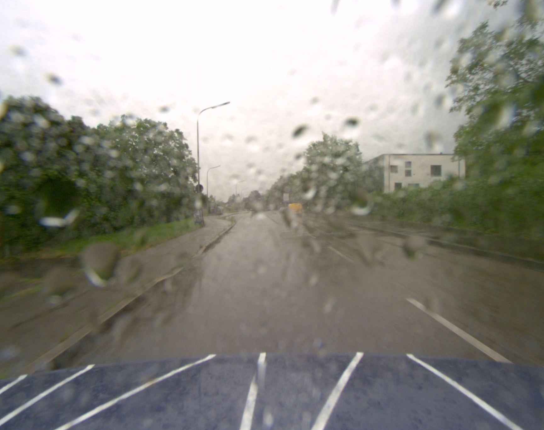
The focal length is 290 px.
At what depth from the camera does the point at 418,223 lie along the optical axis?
1953 centimetres

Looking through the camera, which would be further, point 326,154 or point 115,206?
point 326,154

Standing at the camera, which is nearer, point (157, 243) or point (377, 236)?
point (157, 243)

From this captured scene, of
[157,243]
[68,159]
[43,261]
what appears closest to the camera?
[43,261]

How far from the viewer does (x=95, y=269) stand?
7.31 metres

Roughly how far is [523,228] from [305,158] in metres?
46.3

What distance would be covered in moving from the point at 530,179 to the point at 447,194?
520 centimetres

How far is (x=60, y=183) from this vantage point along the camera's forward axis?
923cm

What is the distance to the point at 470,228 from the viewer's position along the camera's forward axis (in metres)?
13.9

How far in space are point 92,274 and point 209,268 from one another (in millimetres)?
2795

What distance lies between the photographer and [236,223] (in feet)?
93.4

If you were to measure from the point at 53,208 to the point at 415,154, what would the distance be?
2110 inches

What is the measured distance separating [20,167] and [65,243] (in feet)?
11.3

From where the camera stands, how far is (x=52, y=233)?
954cm

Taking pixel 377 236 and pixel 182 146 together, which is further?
pixel 182 146

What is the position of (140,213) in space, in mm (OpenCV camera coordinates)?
(-8820, -119, 18880)

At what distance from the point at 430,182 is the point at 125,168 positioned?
50.4 meters

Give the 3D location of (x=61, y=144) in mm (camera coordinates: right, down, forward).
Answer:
(-6854, -2298, 9059)

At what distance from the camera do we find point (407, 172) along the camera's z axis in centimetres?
5126

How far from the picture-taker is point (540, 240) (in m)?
9.89

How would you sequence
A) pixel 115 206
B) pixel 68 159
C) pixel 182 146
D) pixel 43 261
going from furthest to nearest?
pixel 182 146
pixel 115 206
pixel 68 159
pixel 43 261

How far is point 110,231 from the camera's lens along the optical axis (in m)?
14.4

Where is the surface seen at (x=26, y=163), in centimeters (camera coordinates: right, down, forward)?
(-715, -150, 808)
